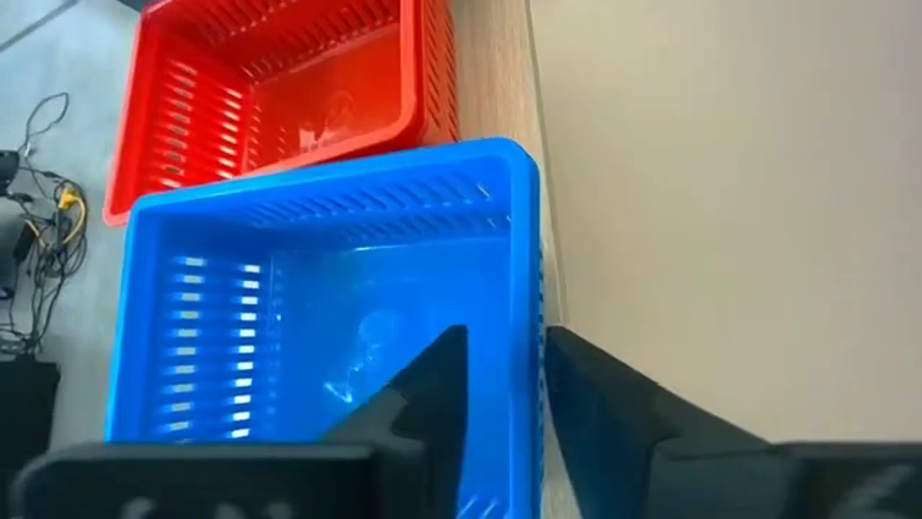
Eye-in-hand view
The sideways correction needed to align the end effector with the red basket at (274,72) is 116 millimetres to the left.
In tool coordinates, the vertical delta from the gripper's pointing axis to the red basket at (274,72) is 67 millimetres up.
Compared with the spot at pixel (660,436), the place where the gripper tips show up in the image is higher.
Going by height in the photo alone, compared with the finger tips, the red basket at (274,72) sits higher.
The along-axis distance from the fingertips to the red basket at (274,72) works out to 179 millimetres.
